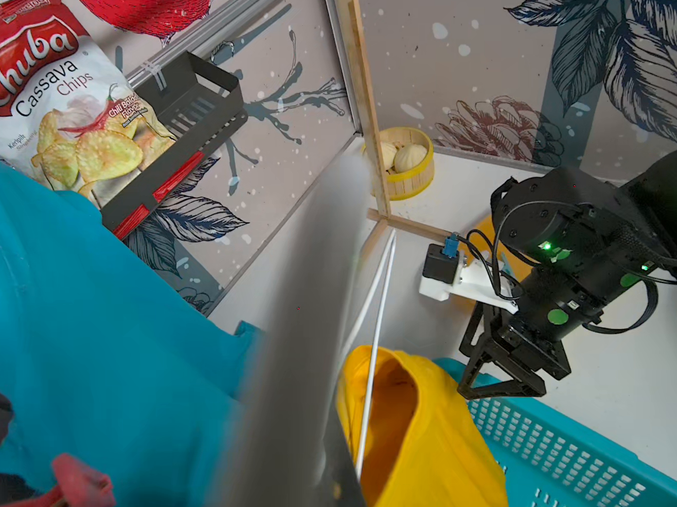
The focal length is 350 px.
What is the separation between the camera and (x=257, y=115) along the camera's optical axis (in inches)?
28.89

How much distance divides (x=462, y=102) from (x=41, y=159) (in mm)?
782

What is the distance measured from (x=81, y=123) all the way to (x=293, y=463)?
1.478ft

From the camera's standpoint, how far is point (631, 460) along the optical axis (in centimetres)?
37.8

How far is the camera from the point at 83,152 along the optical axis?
14.38 inches

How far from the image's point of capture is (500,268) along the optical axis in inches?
14.39

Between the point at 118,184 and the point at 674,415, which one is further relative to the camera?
the point at 674,415

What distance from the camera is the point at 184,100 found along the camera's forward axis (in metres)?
0.514

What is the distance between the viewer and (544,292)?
330 mm

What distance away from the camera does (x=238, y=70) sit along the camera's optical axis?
25.81 inches

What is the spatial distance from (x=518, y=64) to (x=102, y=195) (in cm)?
73.5

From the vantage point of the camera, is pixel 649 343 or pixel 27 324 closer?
pixel 27 324

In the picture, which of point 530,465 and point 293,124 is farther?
point 293,124

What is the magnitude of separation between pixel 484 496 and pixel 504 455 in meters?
0.138

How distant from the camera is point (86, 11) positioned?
0.422 metres

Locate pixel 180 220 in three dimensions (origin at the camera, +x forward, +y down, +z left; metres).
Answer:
(0.659, -0.063, 0.317)

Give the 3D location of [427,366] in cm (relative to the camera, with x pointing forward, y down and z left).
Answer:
(39.1, 11.1, -9.1)
